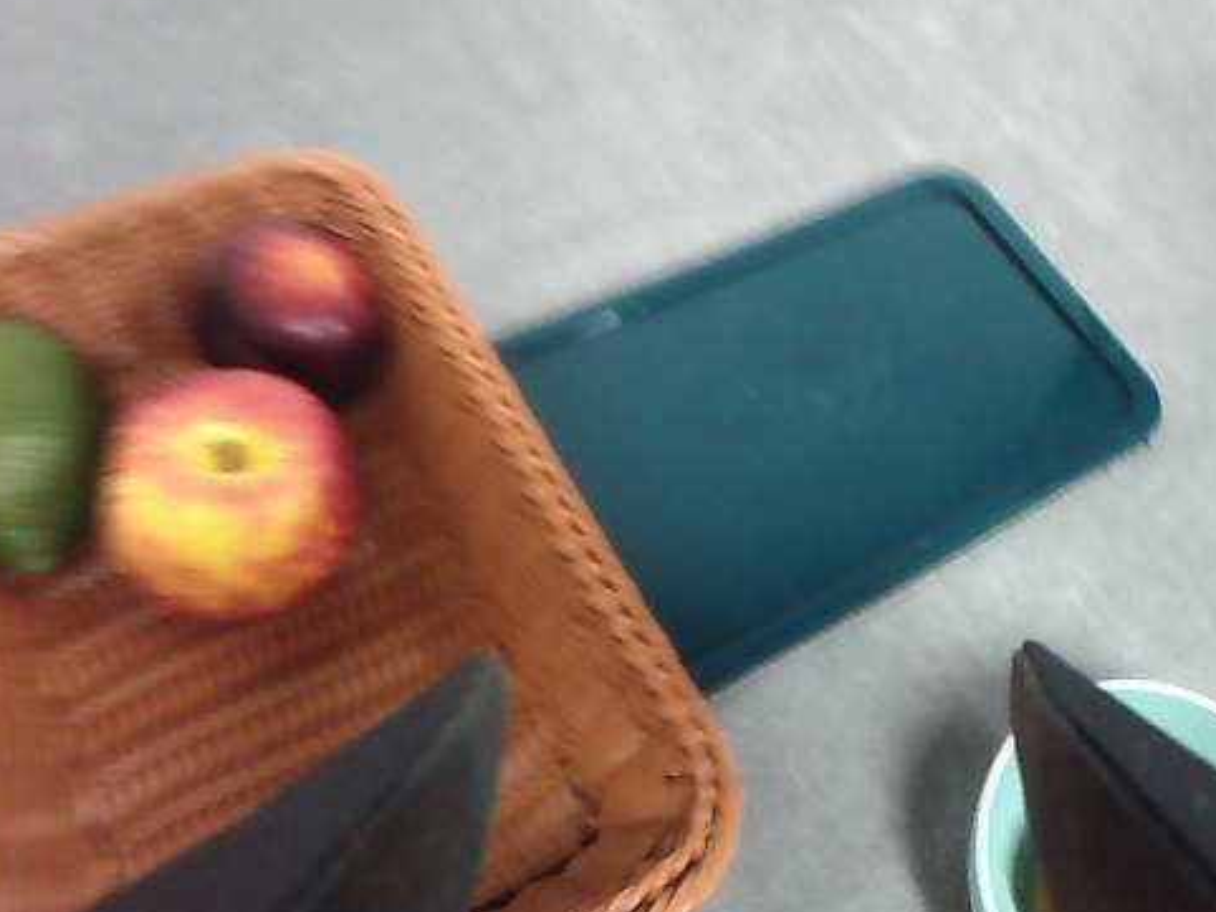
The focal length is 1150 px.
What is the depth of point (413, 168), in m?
0.501
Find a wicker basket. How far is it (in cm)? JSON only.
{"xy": [443, 635], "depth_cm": 38.7}
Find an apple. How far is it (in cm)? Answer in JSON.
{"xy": [226, 488], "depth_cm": 33.0}
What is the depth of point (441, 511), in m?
0.404
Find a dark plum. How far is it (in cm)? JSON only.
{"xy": [297, 304], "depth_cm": 37.3}
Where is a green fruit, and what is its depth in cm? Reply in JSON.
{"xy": [11, 443], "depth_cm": 34.3}
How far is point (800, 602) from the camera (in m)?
0.422
